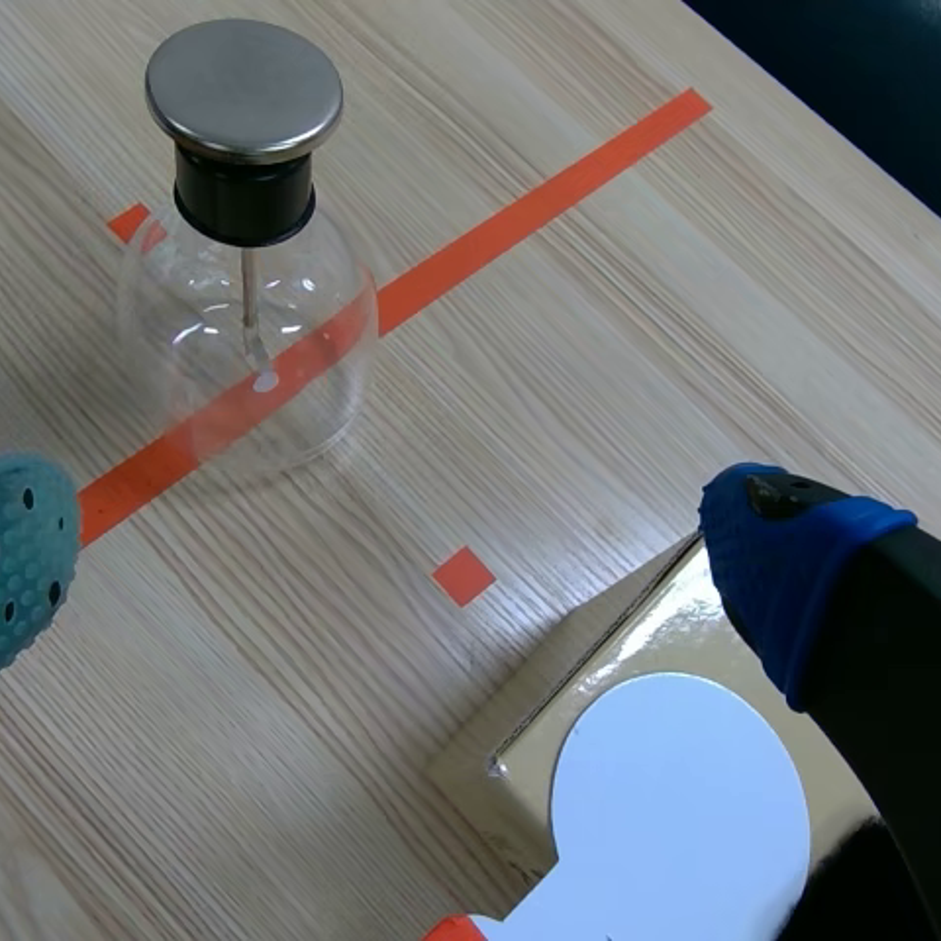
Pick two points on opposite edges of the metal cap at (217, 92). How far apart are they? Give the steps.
True size ≈ 4.8 cm
Edges: (146, 92), (342, 92)
Size in pixels = 342 − 146 = 196 px
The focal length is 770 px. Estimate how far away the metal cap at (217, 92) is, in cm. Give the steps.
Depth = focal length × true size / size in pixels = 770 × 4.8 / 196 = 18.9 cm
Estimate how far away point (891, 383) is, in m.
0.406
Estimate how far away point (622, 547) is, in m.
0.335
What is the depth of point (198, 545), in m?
0.298
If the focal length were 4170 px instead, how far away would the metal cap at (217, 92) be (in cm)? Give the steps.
Depth = focal length × true size / size in pixels = 4170 × 4.8 / 196 = 102.1 cm
